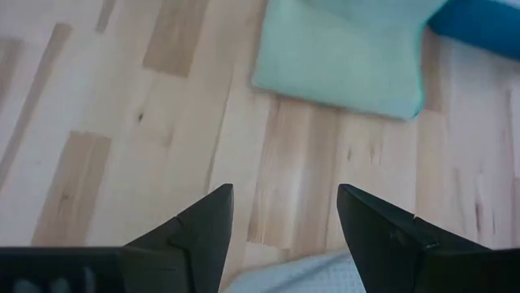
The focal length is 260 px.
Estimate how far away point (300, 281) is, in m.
0.24
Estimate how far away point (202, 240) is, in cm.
6.8
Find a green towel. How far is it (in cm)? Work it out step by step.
Pixel: (349, 57)
Endpoints: (262, 26), (419, 59)
Size in pixels = sqrt((419 - 262)^2 + (59 - 26)^2) = 160 px
Actual size: about 19.6 cm
Depth = focal length * actual size / size in pixels = 260 * 19.6 / 160 = 31.9 cm
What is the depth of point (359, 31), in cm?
31.4
